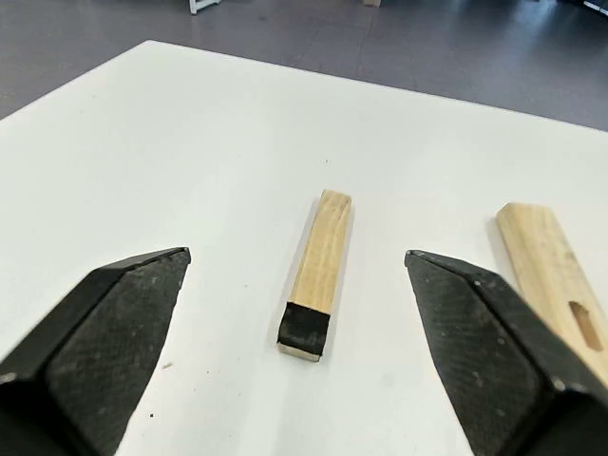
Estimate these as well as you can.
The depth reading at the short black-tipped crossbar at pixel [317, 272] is 17 cm.
